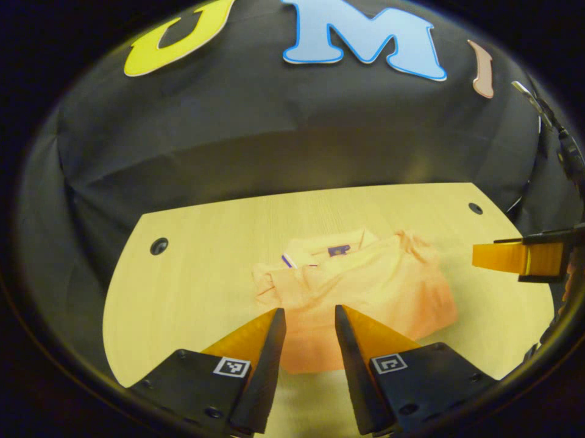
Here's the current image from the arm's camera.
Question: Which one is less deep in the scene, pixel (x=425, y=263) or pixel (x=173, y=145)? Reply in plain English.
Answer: Of pixel (x=425, y=263) and pixel (x=173, y=145), the shallower in depth is pixel (x=425, y=263).

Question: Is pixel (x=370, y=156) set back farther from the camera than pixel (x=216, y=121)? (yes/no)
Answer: yes

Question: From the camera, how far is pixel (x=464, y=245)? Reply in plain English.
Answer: Measured from the camera, pixel (x=464, y=245) is 30.9 cm away.

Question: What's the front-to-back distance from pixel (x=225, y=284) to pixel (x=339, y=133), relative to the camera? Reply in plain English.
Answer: Along the optical axis, pixel (x=339, y=133) is offset behind pixel (x=225, y=284) by 8.1 cm.

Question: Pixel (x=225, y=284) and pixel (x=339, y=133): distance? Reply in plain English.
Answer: Measured in 3D, the distance from pixel (x=225, y=284) to pixel (x=339, y=133) is 47.2 cm.

